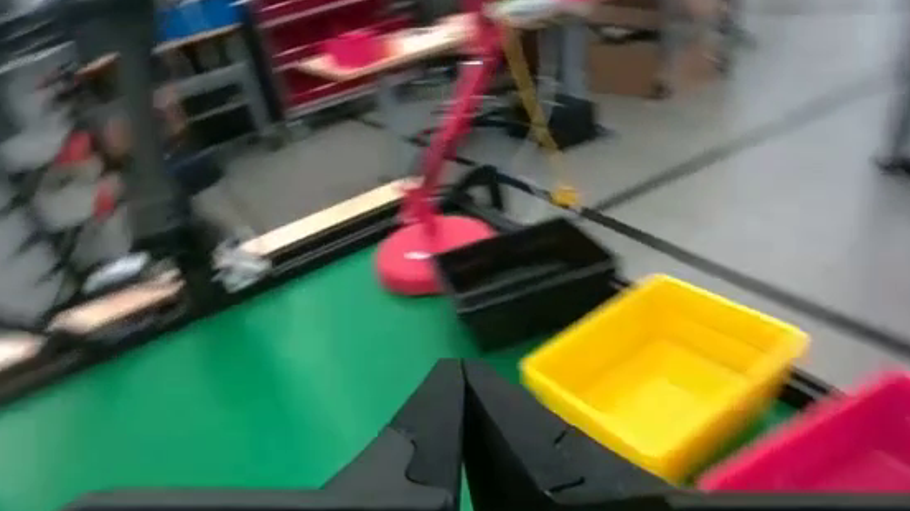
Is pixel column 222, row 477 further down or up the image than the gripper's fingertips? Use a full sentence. In the image, pixel column 222, row 477 appears further down.
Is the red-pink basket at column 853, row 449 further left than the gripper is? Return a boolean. False
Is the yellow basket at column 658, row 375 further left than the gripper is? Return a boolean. False
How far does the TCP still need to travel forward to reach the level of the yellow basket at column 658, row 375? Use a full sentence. Counting only the direction the gripper points, the yellow basket at column 658, row 375 is ahead of the jaw tips by 27.2 centimetres.
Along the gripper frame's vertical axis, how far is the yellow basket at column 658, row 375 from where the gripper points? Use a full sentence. The up/down offset of the yellow basket at column 658, row 375 from the tool axis, in the gripper's own frame, is 15.6 centimetres down.
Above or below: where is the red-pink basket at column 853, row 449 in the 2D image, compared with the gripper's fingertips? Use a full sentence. In the 2D image, the red-pink basket at column 853, row 449 is below the gripper's fingertips.
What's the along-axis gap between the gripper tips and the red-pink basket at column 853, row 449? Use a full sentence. The along-axis distance from the fingertips to the red-pink basket at column 853, row 449 works out to 16.5 centimetres.
